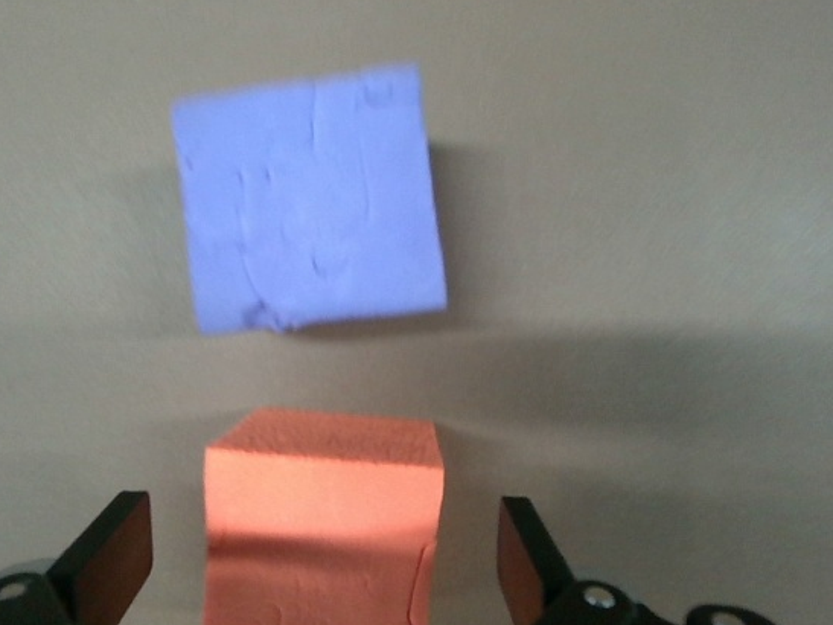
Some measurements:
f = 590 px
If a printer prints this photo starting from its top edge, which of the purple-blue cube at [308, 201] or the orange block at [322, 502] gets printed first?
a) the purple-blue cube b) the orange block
a
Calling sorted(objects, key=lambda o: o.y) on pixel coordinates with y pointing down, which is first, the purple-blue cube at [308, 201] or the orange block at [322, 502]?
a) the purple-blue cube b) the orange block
a
